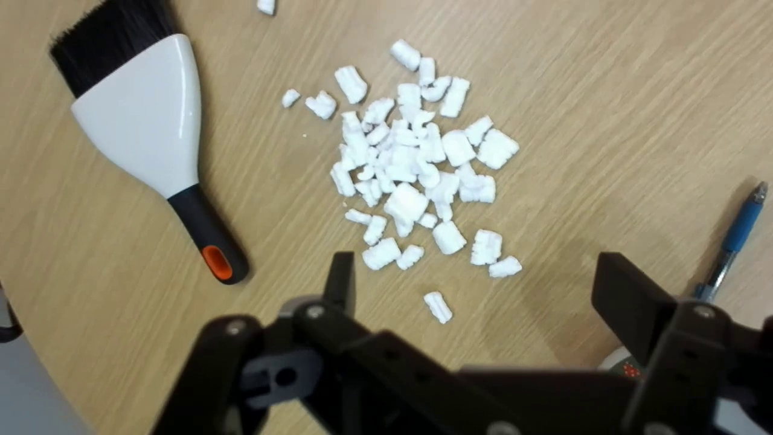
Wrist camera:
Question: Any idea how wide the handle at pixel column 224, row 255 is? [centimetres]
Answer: Roughly 3.3 cm.

